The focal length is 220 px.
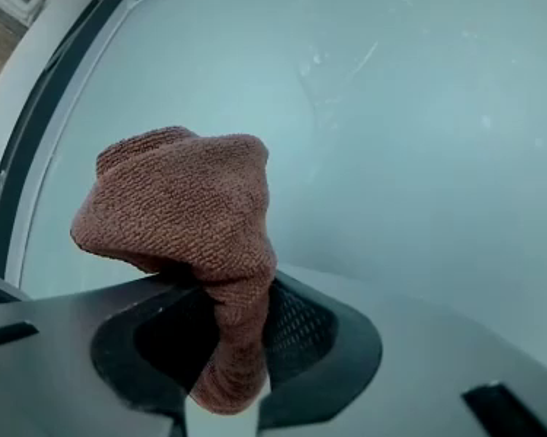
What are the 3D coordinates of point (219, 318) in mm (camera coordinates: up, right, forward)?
(-41, -21, 88)

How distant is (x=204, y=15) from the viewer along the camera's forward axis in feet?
0.92

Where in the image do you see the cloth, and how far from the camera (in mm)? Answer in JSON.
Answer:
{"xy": [180, 203], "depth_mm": 67}

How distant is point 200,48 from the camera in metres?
0.26

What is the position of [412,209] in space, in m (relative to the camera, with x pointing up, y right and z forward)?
(0.003, 0.100, 0.151)

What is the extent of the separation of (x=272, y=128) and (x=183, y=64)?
22.3 cm

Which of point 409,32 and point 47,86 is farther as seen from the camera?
point 47,86

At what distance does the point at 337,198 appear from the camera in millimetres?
171

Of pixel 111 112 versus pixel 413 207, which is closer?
pixel 413 207

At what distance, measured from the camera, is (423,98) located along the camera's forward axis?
150 millimetres

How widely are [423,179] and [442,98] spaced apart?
74mm

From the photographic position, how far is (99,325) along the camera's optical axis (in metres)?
0.05

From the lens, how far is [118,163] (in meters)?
0.07

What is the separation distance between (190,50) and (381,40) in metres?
0.29

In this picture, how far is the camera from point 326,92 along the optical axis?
0.18m

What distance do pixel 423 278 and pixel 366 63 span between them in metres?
0.19

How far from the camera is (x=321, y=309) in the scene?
7.4 centimetres

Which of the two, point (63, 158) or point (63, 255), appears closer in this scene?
point (63, 255)
